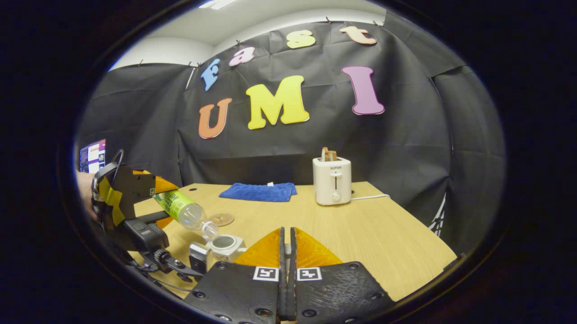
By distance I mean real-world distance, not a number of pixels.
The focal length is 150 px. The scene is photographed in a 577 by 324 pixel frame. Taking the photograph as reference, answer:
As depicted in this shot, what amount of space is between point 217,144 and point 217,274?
1031 mm

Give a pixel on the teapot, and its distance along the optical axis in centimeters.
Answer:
(224, 244), 21.5 centimeters

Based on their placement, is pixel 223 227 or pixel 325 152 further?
pixel 325 152

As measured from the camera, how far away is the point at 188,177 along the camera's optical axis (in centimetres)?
112.2

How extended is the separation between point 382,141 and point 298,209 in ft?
1.755

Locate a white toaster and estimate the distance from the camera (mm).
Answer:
[332, 180], 466 mm

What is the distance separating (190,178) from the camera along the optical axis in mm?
1118

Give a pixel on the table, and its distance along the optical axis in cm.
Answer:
[383, 234], 26.5 cm

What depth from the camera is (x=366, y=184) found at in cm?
68.0

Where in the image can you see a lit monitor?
(92, 155)

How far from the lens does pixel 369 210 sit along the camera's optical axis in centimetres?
40.1

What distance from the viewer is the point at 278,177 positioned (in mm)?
820

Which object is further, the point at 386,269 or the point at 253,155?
the point at 253,155

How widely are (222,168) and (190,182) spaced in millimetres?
472

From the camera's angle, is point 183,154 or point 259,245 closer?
point 259,245

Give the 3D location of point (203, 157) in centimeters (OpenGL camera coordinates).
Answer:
(-63.7, 16.2, -99.7)

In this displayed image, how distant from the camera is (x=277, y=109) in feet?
2.428

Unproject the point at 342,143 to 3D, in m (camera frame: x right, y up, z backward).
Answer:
(0.269, 0.178, -0.663)

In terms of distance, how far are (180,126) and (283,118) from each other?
1.102m

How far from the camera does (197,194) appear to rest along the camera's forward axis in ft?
2.438

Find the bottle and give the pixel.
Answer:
(182,209)

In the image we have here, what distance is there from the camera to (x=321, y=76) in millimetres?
605

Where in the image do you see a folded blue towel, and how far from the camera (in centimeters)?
(259, 191), 69.1 centimeters
